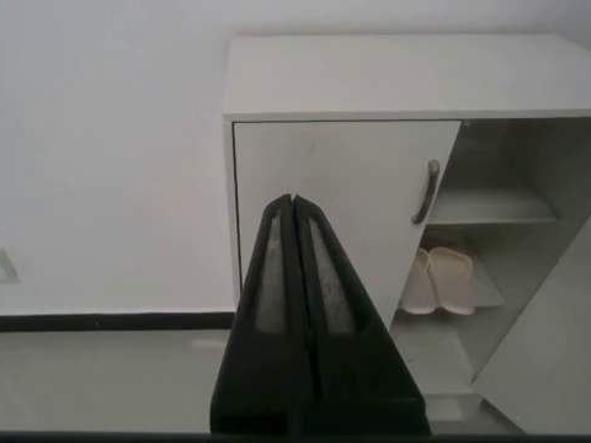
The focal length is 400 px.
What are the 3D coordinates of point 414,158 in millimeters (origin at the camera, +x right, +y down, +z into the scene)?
(140, -75, 497)

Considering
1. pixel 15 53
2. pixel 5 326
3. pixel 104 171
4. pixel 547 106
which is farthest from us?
pixel 5 326

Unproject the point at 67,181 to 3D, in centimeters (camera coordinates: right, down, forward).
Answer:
(-47.4, -8.3, 80.0)

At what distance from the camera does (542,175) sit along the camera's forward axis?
73.7cm

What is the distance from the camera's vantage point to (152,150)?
0.775 meters

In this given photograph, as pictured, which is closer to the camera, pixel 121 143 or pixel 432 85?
pixel 432 85

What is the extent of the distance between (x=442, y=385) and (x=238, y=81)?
0.817 metres

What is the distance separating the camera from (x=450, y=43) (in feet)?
2.154

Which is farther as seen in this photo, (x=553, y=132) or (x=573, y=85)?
(x=553, y=132)

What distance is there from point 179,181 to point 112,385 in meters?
0.595

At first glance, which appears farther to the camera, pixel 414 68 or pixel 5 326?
pixel 5 326

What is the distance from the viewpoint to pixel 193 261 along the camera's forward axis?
98.1 centimetres

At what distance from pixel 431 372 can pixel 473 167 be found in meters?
0.485

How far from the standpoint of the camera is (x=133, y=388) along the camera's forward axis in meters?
1.014

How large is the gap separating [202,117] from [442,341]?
0.776 meters

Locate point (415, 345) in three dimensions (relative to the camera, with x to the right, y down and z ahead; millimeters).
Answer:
(290, 303, 1012)

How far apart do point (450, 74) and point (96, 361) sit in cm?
106.4

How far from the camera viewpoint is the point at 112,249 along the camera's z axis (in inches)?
36.68

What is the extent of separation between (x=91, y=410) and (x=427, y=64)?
105.6 cm

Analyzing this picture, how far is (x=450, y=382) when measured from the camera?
0.956 meters

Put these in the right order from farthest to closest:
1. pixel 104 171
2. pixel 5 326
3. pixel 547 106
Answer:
pixel 5 326
pixel 104 171
pixel 547 106

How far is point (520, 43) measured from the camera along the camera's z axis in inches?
26.49

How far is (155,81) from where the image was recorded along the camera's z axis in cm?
69.2
